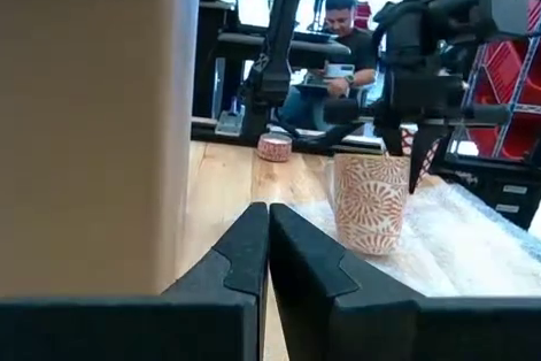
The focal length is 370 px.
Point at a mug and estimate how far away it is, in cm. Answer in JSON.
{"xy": [371, 200], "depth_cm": 39.9}
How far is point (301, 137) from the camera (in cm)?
74.3
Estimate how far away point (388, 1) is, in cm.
41.0
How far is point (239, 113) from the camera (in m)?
0.866
